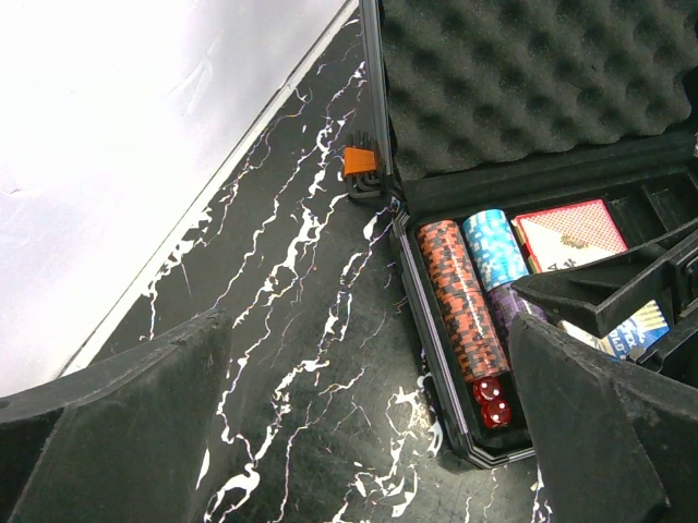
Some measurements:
| fingertips → the dark rectangular hard case at column 659, row 184 | 42.9 cm |
